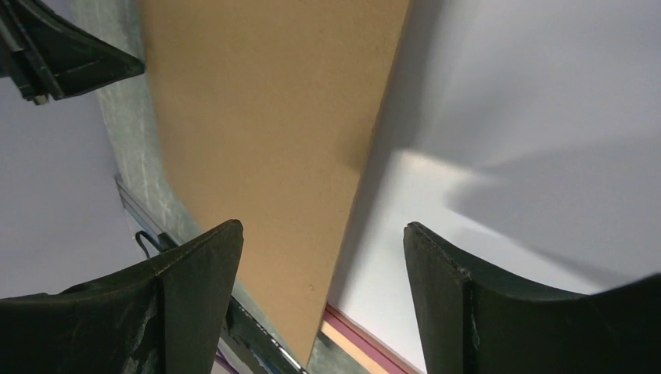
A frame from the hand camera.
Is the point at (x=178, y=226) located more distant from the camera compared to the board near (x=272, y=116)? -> Yes.
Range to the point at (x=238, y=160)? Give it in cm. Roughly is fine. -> 26
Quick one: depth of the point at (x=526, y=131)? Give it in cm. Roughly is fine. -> 13
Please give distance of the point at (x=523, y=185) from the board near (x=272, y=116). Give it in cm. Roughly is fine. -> 14
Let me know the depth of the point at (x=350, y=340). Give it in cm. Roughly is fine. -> 24
